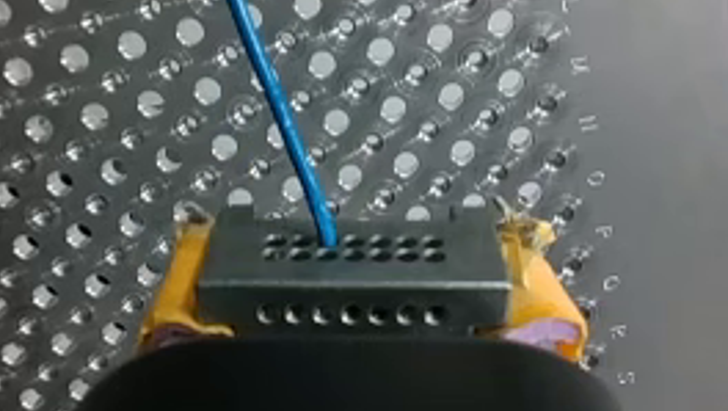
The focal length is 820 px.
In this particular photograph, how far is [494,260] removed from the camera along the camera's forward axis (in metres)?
0.124

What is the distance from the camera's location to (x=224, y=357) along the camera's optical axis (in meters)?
0.087

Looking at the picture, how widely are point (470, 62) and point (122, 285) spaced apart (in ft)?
0.485

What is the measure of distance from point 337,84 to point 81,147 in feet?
0.303

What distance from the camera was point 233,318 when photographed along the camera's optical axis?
0.404 feet

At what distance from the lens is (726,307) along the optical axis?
11.88 inches

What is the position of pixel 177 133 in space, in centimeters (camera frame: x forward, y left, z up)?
(28.2, 6.4, 2.5)

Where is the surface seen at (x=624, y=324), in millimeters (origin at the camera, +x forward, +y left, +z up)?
(304, -95, -43)

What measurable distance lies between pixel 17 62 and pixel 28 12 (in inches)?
0.68

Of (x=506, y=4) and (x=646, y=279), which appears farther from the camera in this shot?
(x=646, y=279)

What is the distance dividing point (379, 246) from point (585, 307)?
7.49 inches

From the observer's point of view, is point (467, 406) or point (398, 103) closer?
point (467, 406)

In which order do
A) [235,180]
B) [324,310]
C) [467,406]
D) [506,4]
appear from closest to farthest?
1. [467,406]
2. [324,310]
3. [506,4]
4. [235,180]

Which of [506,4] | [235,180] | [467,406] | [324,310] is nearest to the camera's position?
[467,406]

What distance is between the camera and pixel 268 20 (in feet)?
0.879

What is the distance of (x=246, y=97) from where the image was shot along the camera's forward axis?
0.277 m

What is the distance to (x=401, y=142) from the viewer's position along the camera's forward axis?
11.09 inches

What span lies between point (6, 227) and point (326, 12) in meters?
0.138

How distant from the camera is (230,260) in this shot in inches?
4.91

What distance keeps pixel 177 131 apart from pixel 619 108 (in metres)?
0.149

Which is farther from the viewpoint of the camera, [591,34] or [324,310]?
[591,34]

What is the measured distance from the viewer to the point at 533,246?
134mm

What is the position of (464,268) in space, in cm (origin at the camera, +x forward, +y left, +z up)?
(12.3, -1.5, -0.9)
